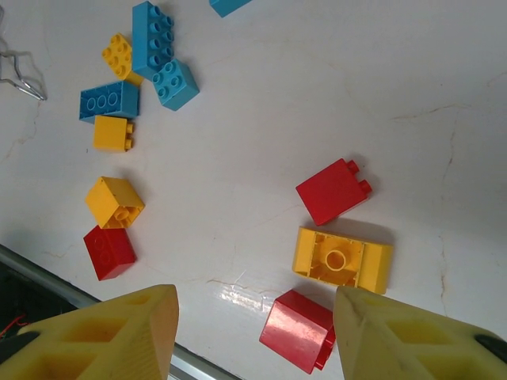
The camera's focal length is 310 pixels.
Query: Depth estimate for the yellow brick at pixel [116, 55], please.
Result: That's 30.9 centimetres.
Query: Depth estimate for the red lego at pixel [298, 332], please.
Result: That's 19.4 centimetres.
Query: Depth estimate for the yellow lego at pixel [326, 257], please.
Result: That's 20.0 centimetres.
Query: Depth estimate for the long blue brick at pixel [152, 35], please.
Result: That's 28.1 centimetres.
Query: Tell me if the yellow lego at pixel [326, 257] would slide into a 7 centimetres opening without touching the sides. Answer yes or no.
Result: yes
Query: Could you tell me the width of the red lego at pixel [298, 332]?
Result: I'd say 4.3 centimetres.
